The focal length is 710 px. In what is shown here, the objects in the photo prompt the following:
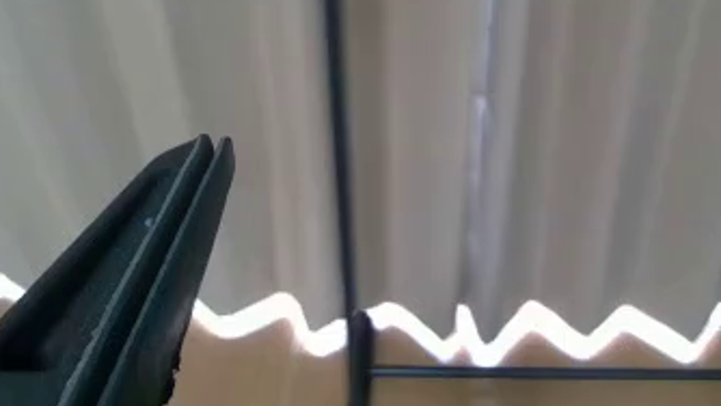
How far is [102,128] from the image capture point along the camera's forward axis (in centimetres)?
104.2

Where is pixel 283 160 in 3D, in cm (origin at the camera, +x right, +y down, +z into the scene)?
(-10.9, -6.3, 102.8)

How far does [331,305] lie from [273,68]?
1.423 ft

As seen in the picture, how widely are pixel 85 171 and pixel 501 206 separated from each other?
0.610m

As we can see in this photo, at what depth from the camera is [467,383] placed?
112.8cm

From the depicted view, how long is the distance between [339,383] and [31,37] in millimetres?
663

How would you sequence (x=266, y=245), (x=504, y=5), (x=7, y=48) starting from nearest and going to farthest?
1. (x=504, y=5)
2. (x=7, y=48)
3. (x=266, y=245)

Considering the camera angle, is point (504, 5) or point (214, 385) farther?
point (214, 385)

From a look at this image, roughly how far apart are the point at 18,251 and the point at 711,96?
1097 millimetres

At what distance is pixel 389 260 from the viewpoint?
1.159 meters

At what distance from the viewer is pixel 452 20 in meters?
0.822

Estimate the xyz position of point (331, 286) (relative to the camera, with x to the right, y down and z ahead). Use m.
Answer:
(-0.046, 0.131, 1.151)

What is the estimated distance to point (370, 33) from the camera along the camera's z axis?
0.885 meters

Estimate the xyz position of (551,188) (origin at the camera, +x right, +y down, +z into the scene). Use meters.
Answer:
(0.273, -0.022, 0.992)

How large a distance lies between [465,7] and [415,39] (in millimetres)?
88

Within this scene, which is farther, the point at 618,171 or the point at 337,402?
the point at 337,402

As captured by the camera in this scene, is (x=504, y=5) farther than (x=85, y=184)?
No

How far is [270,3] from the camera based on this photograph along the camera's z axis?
861 millimetres

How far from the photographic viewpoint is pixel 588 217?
98.7 centimetres

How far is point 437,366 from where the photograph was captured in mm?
1155

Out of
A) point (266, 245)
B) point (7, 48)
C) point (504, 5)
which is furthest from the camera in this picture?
point (266, 245)

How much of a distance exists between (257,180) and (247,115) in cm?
11.3

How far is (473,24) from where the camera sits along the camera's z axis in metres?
0.807
